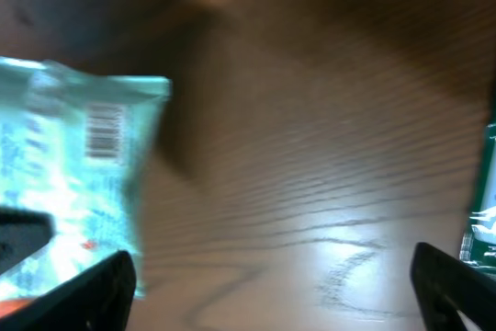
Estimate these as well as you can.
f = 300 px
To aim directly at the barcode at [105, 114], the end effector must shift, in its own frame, up.
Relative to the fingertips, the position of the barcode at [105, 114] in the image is higher.
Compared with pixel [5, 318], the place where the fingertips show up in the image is higher.
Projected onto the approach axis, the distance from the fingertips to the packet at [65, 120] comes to 4.4cm.
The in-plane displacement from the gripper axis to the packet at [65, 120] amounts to 8.2cm left and 3.7cm up.
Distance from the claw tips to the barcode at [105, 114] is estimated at 9.3cm.
